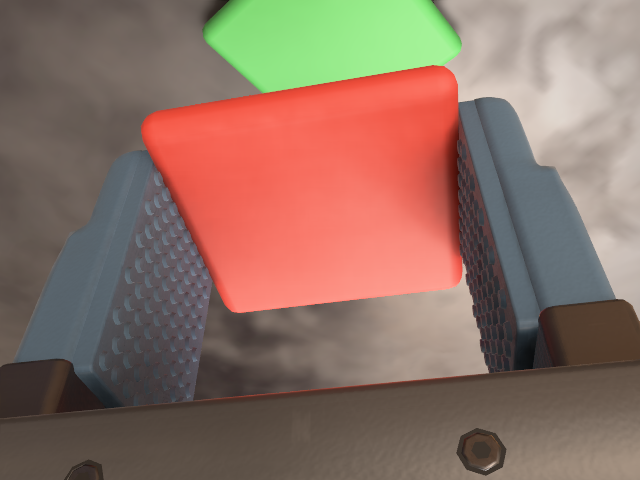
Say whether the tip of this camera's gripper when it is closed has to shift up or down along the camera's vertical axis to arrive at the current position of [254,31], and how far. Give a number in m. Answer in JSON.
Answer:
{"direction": "up", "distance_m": 0.053}

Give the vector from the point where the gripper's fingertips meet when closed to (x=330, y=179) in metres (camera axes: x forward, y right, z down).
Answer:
(-0.013, 0.002, -0.002)

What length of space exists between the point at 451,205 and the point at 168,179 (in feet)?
0.190

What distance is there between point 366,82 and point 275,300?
62 mm

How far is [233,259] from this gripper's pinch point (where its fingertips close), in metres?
0.025

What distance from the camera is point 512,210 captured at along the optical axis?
3.56 inches

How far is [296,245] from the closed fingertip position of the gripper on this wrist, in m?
0.012

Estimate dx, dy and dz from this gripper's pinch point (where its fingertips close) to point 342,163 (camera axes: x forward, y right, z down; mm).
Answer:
(-16, 4, -5)

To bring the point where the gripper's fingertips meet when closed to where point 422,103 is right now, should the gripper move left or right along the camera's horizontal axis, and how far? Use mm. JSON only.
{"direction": "right", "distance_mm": 18}

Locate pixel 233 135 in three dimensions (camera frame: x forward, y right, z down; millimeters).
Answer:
(110, -16, -19)

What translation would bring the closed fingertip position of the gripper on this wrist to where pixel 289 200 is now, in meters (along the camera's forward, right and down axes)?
(-0.009, -0.006, 0.002)

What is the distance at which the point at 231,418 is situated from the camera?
0.223ft

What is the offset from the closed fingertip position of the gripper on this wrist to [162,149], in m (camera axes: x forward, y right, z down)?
(-0.018, -0.030, -0.007)

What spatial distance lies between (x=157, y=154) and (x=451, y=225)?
6.2cm

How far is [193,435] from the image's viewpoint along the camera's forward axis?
0.221ft

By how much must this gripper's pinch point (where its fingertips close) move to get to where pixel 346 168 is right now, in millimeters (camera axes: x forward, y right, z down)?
(-15, 5, -4)

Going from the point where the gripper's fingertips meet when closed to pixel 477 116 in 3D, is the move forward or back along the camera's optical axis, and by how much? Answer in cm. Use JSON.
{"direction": "back", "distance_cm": 2.2}

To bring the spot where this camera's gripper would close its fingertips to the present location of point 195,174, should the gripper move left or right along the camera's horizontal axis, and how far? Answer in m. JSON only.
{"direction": "left", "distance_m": 0.024}

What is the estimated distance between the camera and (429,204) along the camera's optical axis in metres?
0.123

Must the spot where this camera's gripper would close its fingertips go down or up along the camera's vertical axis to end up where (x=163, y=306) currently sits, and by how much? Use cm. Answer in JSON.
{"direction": "down", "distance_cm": 2.3}
